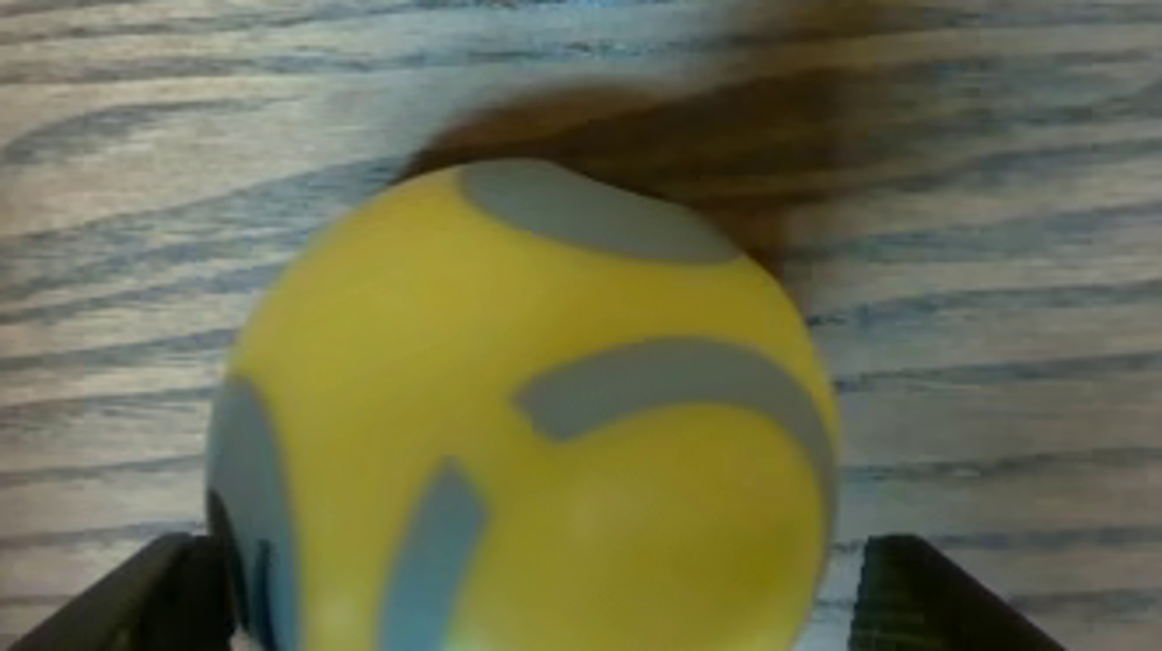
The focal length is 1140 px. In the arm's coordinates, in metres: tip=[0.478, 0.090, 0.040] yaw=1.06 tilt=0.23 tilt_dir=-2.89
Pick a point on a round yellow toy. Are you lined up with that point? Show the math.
Round yellow toy: at (519, 449)
Going straight down, the gripper lands at: (519, 601)
Offset right in the image ~ 0.001 m
Offset up in the image ~ 0.015 m
Image right, in the arm's axes = (cos(yaw), sin(yaw)) = (cos(1.06), sin(1.06)) = (0.489, 0.872)
Image up, in the arm's axes = (-sin(yaw), cos(yaw)) = (-0.872, 0.489)
Move = offset right * image right + offset up * image up = 0.001 * (0.489, 0.872) + 0.015 * (-0.872, 0.489) = (-0.013, 0.008) m
New position = tip + move = (0.478, 0.090) + (-0.013, 0.008) = (0.465, 0.098) m
Length of the move = sqrt((-0.013)**2 + 0.008**2) = 0.015 m
Lined up (within 0.02 m)? 0.015 < 0.02, so yes
